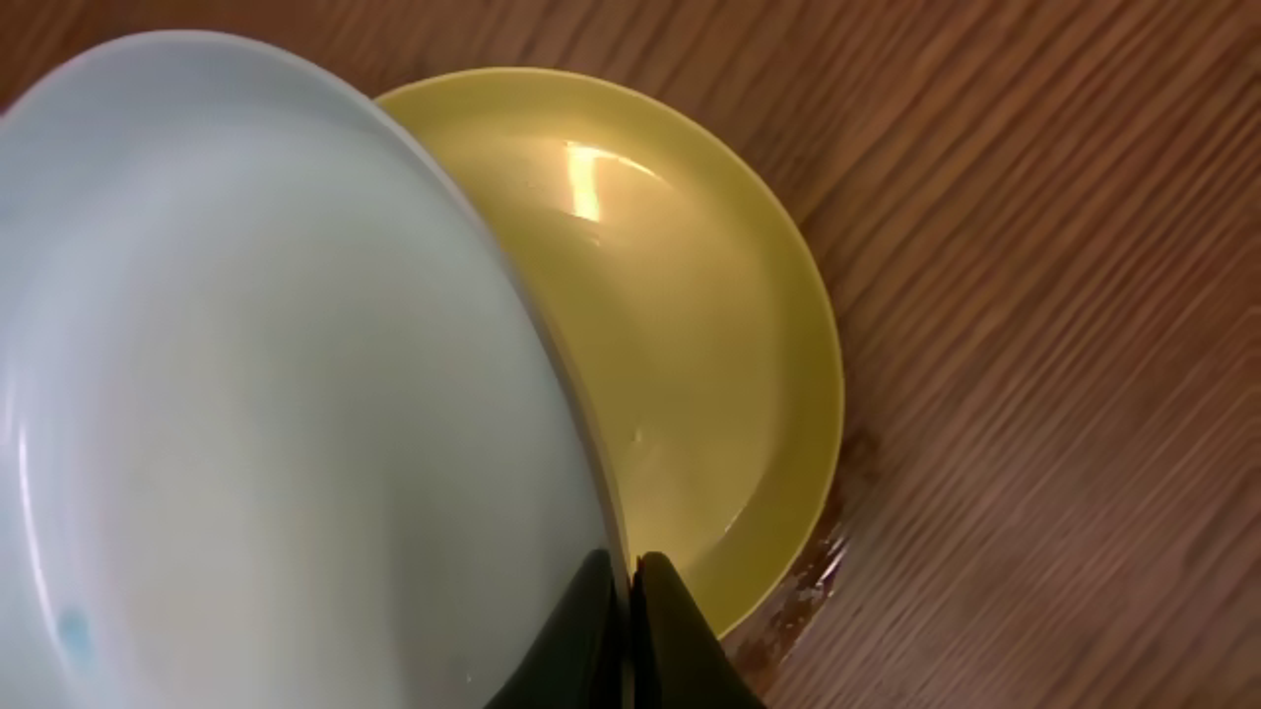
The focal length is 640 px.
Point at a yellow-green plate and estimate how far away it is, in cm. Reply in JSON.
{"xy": [690, 335], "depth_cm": 19.6}
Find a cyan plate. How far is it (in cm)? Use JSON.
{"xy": [259, 396], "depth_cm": 12.5}
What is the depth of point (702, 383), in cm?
19.8
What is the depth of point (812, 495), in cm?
19.3
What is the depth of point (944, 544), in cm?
20.1
